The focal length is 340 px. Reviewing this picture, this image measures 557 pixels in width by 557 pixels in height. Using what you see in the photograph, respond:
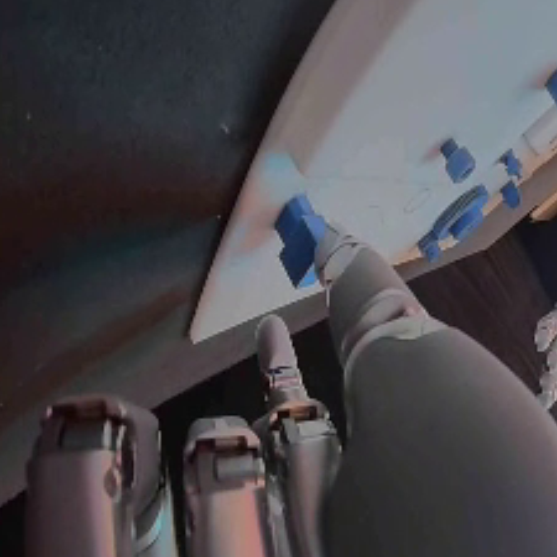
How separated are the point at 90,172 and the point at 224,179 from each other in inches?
1.82

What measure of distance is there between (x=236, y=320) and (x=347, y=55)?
14.7 centimetres

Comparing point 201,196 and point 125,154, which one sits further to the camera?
point 201,196

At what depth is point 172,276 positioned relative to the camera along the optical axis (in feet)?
0.475

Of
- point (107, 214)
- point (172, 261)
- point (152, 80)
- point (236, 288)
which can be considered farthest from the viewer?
point (236, 288)

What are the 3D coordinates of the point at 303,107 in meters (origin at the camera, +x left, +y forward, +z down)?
(-0.006, 0.098, -0.041)

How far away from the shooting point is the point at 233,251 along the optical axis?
14.6cm

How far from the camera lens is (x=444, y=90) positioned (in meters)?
0.104

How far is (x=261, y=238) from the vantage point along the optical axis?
0.151 metres

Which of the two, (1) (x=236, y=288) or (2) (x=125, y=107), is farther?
(1) (x=236, y=288)

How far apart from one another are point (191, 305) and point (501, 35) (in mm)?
161

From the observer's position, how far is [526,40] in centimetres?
9.3

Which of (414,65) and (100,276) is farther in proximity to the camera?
(100,276)

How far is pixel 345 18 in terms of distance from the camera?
0.272 feet

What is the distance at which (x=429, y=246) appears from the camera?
0.967ft

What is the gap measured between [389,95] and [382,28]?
0.020m

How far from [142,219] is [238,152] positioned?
0.036m

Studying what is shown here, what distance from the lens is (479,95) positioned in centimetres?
11.5

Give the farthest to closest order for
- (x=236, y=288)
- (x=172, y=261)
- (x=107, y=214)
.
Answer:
(x=236, y=288)
(x=172, y=261)
(x=107, y=214)

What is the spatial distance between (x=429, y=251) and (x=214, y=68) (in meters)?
0.266

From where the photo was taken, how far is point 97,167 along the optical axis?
0.086m

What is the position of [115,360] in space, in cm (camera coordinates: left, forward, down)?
(8.5, 16.4, 2.9)

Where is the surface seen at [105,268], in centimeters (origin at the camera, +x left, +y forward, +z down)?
(6.2, 11.6, -0.5)
